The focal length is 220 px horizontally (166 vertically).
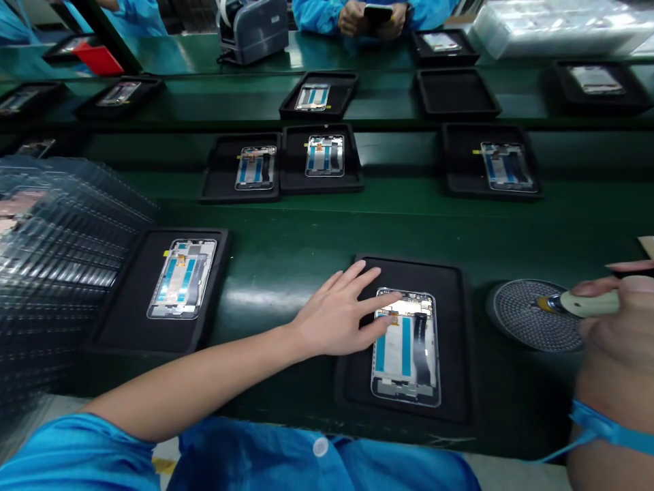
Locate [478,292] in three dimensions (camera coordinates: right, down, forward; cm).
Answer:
(21.7, 9.1, 34.8)

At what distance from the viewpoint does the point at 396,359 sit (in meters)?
0.28

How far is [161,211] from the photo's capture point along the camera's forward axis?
0.37 metres

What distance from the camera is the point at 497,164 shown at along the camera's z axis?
458 mm

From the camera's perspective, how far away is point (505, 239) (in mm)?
390

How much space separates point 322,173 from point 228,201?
0.20 meters

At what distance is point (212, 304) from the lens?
29.4cm

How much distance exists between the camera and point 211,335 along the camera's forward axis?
0.944 feet

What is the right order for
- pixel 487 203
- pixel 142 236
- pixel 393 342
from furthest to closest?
pixel 487 203
pixel 142 236
pixel 393 342

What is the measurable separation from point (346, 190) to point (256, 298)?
29.6cm

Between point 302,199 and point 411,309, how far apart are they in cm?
29.2

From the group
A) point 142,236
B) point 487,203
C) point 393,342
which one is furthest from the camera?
point 487,203

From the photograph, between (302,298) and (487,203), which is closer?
(302,298)

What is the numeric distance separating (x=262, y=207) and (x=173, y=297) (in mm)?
243

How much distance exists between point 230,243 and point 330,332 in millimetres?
239

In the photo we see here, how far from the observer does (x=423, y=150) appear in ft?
1.66

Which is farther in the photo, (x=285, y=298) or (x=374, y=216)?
(x=374, y=216)

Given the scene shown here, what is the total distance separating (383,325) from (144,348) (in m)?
0.31

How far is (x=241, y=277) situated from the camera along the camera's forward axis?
32.8 centimetres

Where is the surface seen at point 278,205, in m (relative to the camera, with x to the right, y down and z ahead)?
(-0.091, -0.096, 0.392)

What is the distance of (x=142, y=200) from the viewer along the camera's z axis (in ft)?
1.11

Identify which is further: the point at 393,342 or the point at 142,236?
the point at 142,236

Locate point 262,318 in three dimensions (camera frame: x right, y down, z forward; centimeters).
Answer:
(-9.4, 13.9, 30.1)
